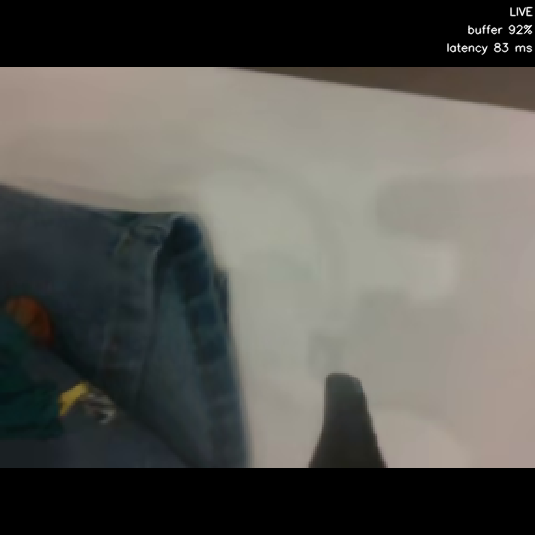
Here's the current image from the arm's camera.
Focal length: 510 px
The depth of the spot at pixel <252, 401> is 28 centimetres.
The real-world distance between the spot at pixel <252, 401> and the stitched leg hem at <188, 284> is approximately 7 centimetres.
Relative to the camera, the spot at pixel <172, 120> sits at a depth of 29 centimetres.
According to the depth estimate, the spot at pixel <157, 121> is 29 centimetres from the camera.
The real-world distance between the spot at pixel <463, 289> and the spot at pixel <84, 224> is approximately 21 centimetres.
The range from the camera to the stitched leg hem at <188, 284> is 29 centimetres.
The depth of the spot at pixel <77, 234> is 29 centimetres.
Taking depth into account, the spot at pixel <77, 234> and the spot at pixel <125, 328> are 6 centimetres apart.
